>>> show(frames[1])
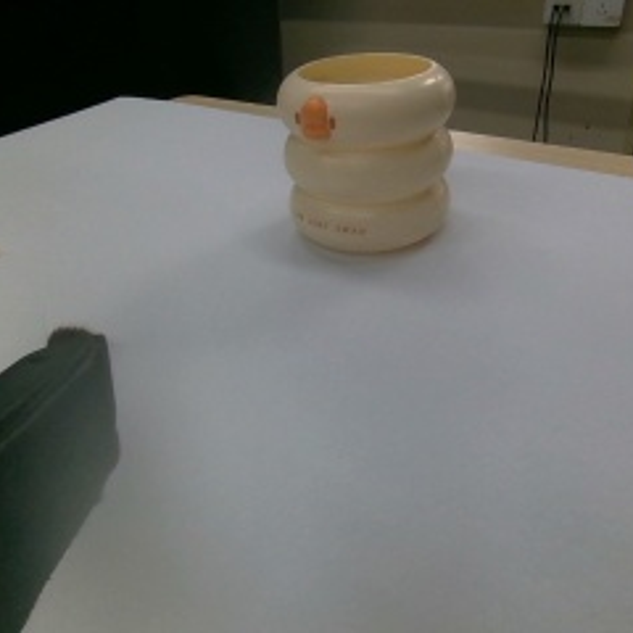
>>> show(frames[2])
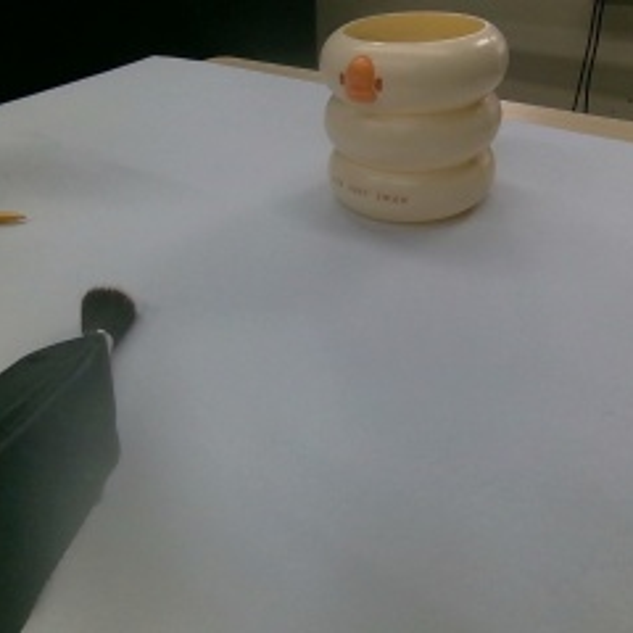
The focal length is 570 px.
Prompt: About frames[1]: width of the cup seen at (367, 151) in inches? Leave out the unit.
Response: 4

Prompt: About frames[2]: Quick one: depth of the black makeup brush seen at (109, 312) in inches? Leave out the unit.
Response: 10

